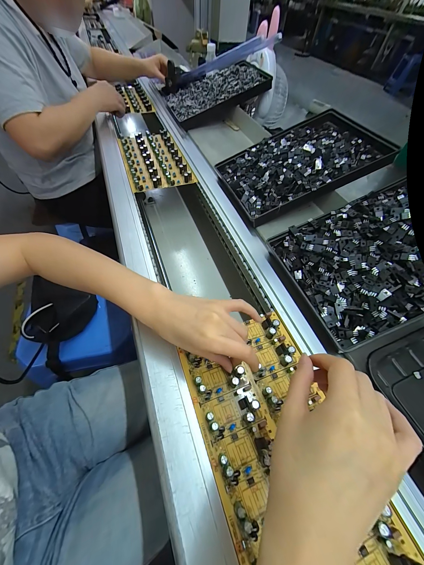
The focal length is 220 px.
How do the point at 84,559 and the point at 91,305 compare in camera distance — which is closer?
the point at 84,559

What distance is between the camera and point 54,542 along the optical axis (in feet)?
0.984

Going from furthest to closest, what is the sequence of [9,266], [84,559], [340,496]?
[84,559], [9,266], [340,496]

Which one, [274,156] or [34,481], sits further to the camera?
[274,156]

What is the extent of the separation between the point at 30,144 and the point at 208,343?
24.89 inches

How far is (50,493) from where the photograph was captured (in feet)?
1.020

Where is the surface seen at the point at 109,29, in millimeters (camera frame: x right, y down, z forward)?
(-798, -1972, 1707)

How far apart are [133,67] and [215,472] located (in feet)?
3.686

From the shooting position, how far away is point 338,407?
0.135 metres

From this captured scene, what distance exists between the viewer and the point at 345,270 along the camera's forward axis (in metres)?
0.299

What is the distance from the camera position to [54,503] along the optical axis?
0.308m

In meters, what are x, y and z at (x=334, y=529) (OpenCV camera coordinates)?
(0.064, 0.130, 0.115)

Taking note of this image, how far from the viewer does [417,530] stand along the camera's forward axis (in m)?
0.196

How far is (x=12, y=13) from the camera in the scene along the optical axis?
0.487 metres

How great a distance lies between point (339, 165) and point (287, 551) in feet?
1.611

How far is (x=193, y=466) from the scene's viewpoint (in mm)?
211

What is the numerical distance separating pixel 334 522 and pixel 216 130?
2.526ft

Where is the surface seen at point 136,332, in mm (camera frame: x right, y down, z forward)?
(-99, 66, 290)

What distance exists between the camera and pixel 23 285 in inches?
45.42

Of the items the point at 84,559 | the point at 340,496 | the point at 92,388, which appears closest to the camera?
the point at 340,496

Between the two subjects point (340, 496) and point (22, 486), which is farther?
point (22, 486)

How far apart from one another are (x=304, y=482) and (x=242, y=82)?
0.826 metres

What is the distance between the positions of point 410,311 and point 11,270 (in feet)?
1.588
